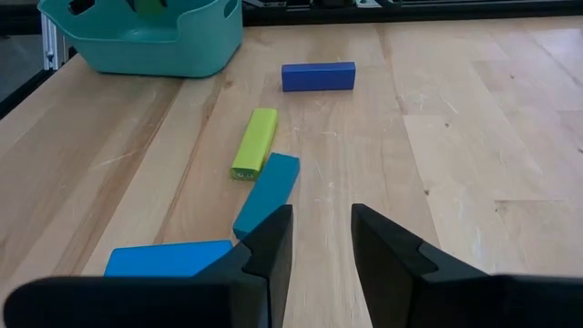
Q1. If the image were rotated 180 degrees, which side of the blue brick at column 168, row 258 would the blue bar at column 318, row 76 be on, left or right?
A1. left

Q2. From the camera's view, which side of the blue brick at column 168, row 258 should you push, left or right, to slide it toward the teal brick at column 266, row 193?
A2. left

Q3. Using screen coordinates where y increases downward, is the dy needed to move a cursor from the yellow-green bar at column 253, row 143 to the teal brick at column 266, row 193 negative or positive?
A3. positive

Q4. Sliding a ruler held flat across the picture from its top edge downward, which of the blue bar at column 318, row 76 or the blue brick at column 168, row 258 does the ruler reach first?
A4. the blue bar

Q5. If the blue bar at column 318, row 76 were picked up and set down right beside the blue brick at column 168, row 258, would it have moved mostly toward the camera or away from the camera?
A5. toward the camera

